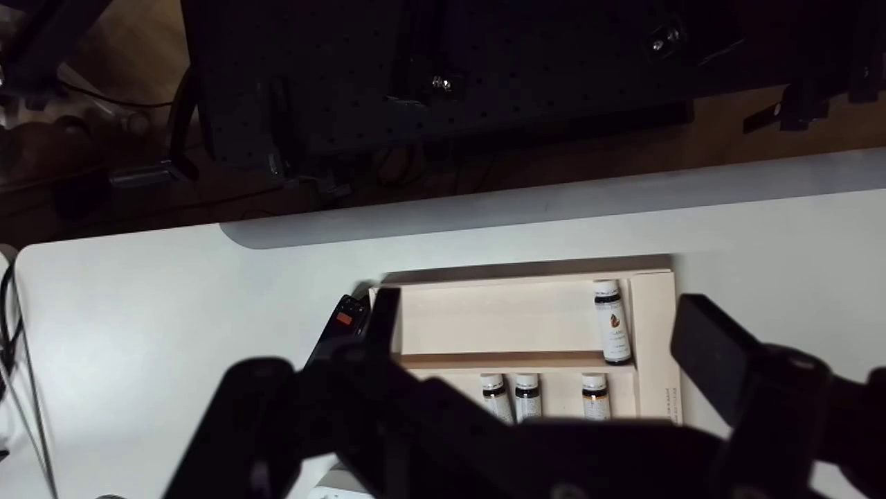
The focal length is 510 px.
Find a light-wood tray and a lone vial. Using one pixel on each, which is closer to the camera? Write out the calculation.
Light-wood tray: at (498, 319), depth ≈ 51.0 cm
Lone vial: at (613, 326), depth ≈ 46.3 cm
Depths: 46.3 < 51.0
Closer to the camera: lone vial
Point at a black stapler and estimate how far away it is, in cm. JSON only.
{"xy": [339, 326], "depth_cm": 52.0}
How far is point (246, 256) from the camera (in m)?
0.57
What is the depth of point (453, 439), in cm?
8.3
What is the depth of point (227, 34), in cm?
53.5
